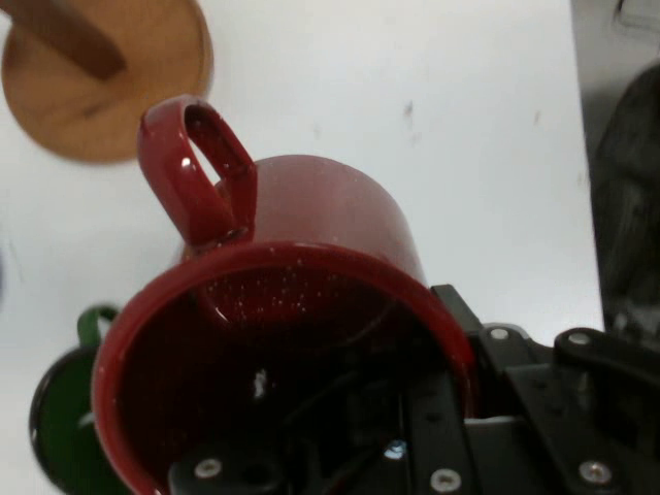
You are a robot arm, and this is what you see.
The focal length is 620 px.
Q1. In this picture, how far from the camera is the point at (455, 258)? Roughly is fine.
A1. About 39 centimeters.

Q2. In this picture, how far from the camera is the point at (460, 202)? Roughly is fine.
A2. About 40 centimeters.

Q3. In this picture, how far from the camera is the green mug at (63, 432)? Roughly is fine.
A3. About 33 centimeters.

Q4. In this picture, how far from the camera is the point at (540, 393)? Roughly is fine.
A4. About 12 centimeters.

Q5. In this picture, how far from the camera is the point at (481, 447)? Roughly is fine.
A5. About 11 centimeters.

Q6. In this picture, how far from the camera is the point at (326, 388)? Roughly is fine.
A6. About 13 centimeters.

